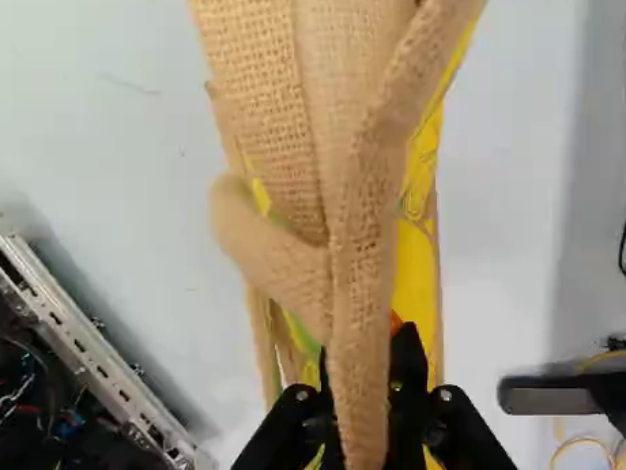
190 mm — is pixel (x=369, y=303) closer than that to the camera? yes
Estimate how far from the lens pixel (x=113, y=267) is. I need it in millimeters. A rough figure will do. 593 mm
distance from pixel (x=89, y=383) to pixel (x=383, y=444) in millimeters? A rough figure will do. 577 mm
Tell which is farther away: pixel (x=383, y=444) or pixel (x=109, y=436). pixel (x=109, y=436)
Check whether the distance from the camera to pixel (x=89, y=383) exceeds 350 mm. yes
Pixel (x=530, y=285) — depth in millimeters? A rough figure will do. 534 mm
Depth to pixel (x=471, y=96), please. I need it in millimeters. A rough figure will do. 474 mm
